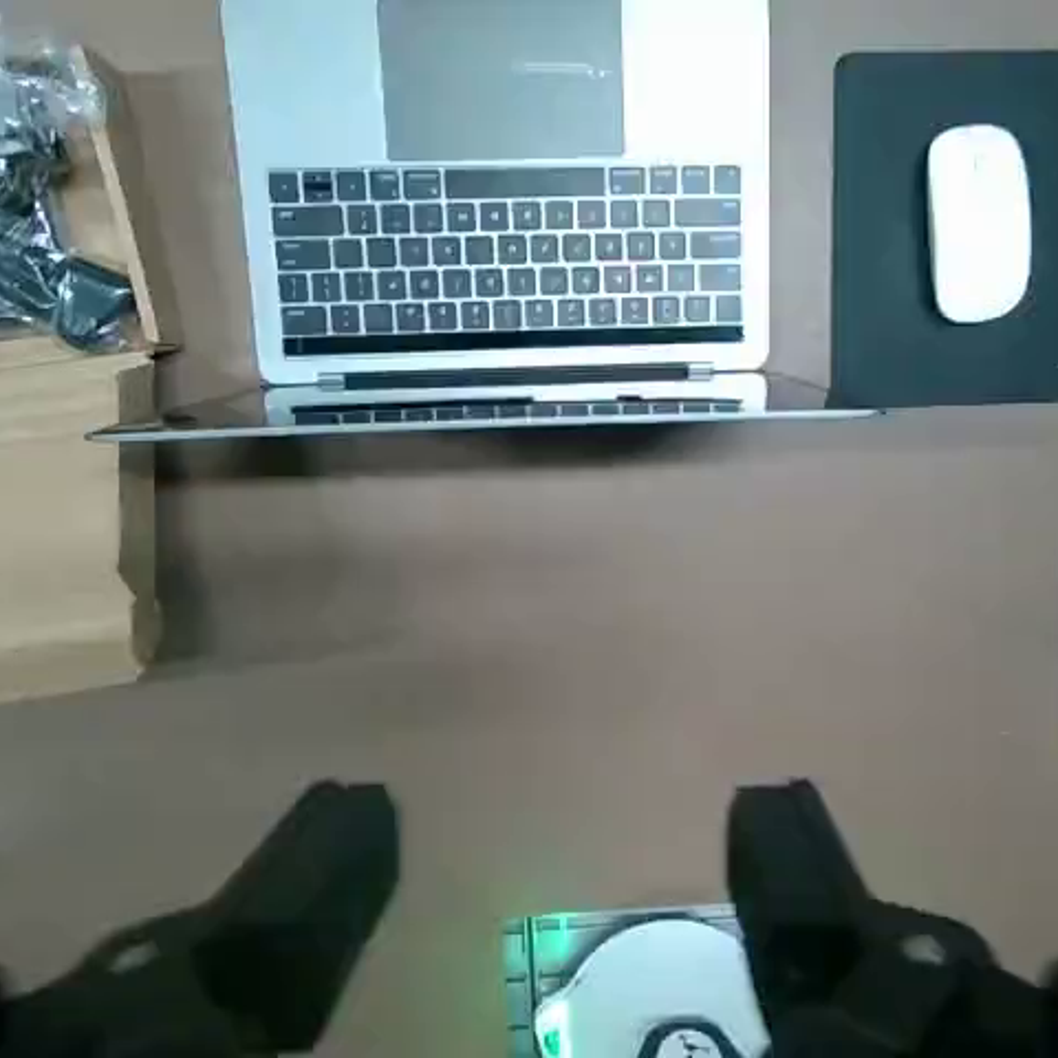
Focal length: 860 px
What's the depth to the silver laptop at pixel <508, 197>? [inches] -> 19
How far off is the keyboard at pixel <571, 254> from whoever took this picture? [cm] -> 50
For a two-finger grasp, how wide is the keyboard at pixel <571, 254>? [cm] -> 10
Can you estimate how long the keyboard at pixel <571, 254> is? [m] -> 0.27
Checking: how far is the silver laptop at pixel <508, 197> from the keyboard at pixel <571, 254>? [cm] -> 5
